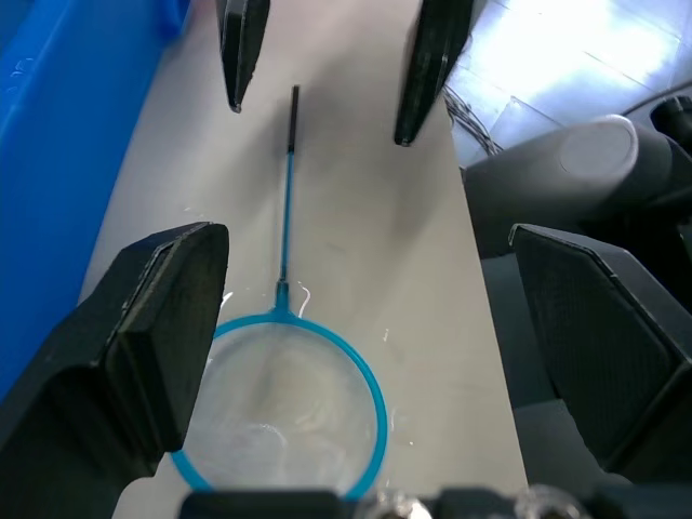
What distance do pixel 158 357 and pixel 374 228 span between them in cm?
14.4

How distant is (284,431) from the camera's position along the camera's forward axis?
15.0cm

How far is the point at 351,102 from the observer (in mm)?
226

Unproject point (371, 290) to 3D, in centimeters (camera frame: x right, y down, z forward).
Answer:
(1.1, 1.3, 18.1)

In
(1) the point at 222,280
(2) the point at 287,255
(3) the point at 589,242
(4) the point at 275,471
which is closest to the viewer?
(3) the point at 589,242

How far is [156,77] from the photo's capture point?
0.672 ft

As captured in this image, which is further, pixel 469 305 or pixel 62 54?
pixel 469 305

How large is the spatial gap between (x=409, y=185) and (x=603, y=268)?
147 mm

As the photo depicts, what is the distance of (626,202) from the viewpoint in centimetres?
33.7

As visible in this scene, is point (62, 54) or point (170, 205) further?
point (170, 205)

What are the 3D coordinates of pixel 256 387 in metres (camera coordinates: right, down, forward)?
(-0.032, 0.046, 0.153)

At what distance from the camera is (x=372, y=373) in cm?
16.3

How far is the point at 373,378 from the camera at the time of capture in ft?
0.530

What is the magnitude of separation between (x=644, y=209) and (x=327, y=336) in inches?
12.12

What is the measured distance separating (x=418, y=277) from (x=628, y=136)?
249 millimetres

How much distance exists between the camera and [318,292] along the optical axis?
175 millimetres

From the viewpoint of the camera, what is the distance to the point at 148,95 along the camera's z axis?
0.656 ft

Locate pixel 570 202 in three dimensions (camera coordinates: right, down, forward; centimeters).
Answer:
(18.5, -4.7, 34.5)

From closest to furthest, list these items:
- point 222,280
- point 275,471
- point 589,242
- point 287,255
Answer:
1. point 589,242
2. point 222,280
3. point 275,471
4. point 287,255

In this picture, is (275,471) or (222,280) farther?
(275,471)

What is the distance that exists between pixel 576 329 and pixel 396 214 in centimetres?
13.3

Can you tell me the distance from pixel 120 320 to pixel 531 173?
363mm

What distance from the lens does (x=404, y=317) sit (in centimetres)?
17.8
